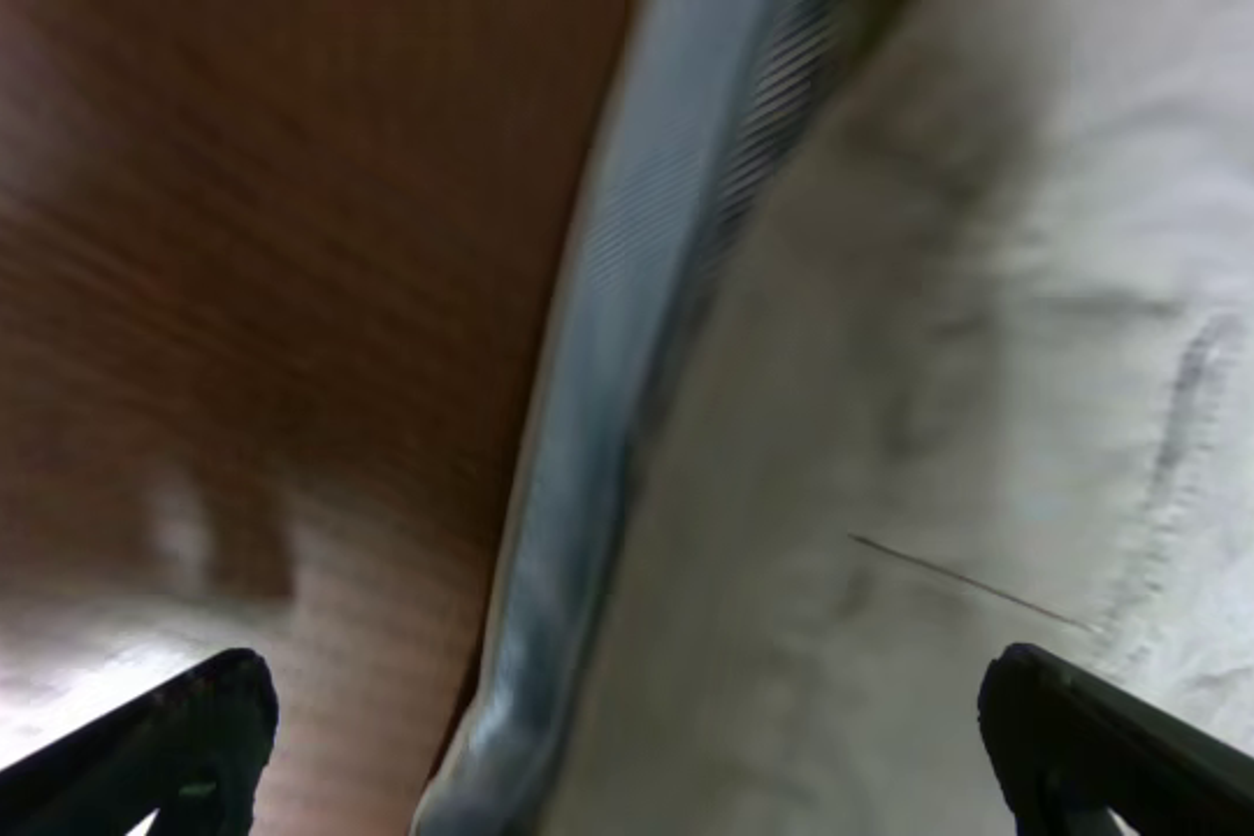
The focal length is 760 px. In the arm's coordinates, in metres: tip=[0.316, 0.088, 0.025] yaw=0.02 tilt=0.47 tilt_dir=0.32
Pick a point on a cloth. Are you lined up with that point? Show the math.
Cloth: pixel (1013, 430)
Where the gripper would land: (531, 557)
Offset right in the picture ~ 0.113 m
Offset up in the picture ~ 0.007 m
Picture right, in the arm's axes = (cos(yaw), sin(yaw)) = (cos(0.02), sin(0.02)) = (1.000, 0.020)
Picture up, in the arm's axes = (-sin(yaw), cos(yaw)) = (-0.020, 1.000)
Move = offset right * picture right + offset up * picture up = 0.113 * (1.000, 0.020) + 0.007 * (-0.020, 1.000) = (0.113, 0.009) m
Target = tip + move = (0.316, 0.088) + (0.113, 0.009) = (0.429, 0.097) m
Distance to move = sqrt(0.113**2 + 0.009**2) = 0.113 m
Lined up (within 0.02 m)? 0.113 >= 0.02, so no
